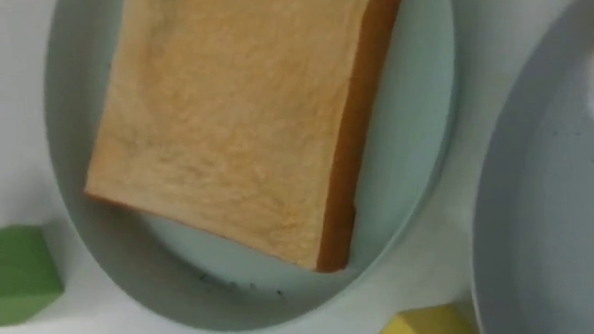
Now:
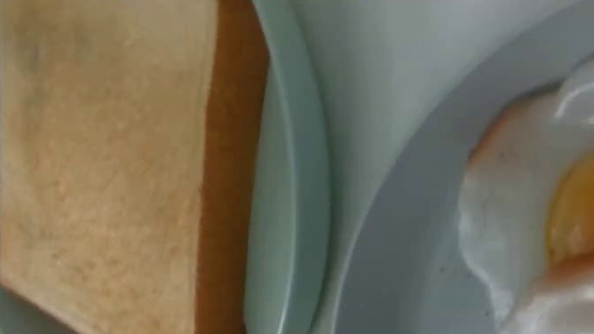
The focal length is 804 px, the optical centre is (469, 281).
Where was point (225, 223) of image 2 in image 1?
[357, 114]
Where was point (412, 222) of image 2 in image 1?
[546, 86]
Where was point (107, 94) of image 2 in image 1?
[253, 15]
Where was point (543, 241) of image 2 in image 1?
out of view
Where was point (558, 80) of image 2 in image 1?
out of view
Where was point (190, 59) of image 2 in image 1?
out of view
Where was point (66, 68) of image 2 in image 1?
out of view
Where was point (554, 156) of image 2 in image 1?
out of view
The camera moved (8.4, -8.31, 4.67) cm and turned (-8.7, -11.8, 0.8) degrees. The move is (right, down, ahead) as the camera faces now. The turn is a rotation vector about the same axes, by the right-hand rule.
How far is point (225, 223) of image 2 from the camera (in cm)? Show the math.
Same point in image 1: (357, 114)
Lens distortion: small
With the camera's turn undone = (357, 114) rotated by (8.7, 11.8, -0.8) degrees = (519, -17)
Parallax in x = 519 - 225 = 294 px
Pixels from centre = 519 - 469 = 50 px
Depth = (focal length * move right - pixels from centre * move ahead) / parallax = (804 * 8.4 - 50 * 4.67) / 294 = (6753.6 - 233.5) / 294 = 6520.1 / 294 = 22.2 cm
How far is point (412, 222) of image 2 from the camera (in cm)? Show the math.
Same point in image 1: (546, 86)
Lens distortion: small
With the camera's turn undone = (546, 86) rotated by (8.7, 11.8, -0.8) degrees = (724, -64)
Parallax in x = 724 - 412 = 312 px
Pixels from centre = 724 - 469 = 255 px
Depth = (focal length * move right - pixels from centre * move ahead) / parallax = (804 * 8.4 - 255 * 4.67) / 312 = (6753.6 - 1190.85) / 312 = 5562.75 / 312 = 17.8 cm
